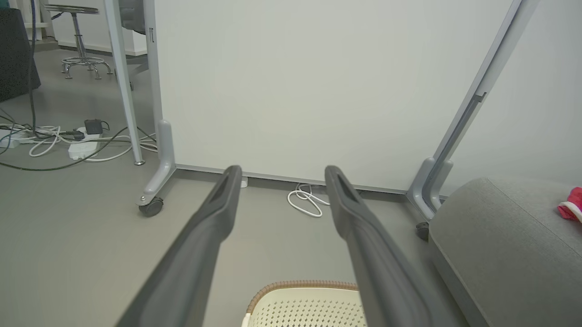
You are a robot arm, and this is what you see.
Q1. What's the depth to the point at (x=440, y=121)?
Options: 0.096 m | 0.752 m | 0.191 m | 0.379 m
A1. 0.752 m

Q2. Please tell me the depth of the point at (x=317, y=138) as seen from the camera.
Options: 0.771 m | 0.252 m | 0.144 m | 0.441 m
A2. 0.771 m

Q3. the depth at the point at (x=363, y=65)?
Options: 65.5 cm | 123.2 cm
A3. 65.5 cm

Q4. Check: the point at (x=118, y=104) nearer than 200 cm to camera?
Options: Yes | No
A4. Yes

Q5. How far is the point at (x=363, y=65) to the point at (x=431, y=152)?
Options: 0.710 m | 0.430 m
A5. 0.430 m

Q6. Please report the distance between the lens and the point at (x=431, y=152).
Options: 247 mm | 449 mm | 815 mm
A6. 815 mm

